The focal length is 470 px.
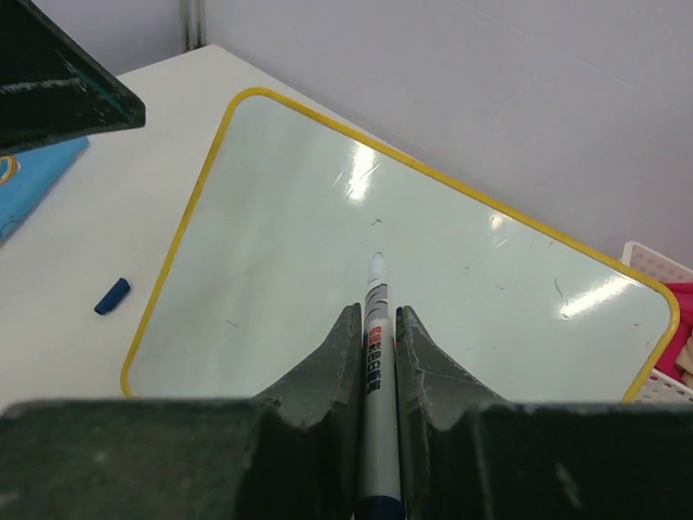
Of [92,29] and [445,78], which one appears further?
[92,29]

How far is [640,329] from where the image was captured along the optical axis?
0.962 feet

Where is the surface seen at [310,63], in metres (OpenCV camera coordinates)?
(-0.058, -0.327, 0.785)

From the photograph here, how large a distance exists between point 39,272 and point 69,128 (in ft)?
1.157

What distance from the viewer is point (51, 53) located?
7.46 inches

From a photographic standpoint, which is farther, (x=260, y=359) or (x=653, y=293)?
(x=260, y=359)

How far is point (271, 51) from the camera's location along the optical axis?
815mm

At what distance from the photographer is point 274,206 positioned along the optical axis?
1.138ft

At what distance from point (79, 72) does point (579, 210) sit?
649 mm

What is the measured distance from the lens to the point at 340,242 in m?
0.338

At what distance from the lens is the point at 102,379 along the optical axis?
436 mm

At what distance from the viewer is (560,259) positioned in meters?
0.302

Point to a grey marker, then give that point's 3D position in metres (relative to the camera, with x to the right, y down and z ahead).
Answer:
[374,326], at (0.008, 0.020, 0.137)

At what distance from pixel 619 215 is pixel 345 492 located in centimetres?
68.3

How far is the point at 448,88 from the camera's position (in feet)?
2.213

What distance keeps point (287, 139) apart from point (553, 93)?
16.92 inches

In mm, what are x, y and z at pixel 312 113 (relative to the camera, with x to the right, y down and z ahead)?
(-23, -104, 334)
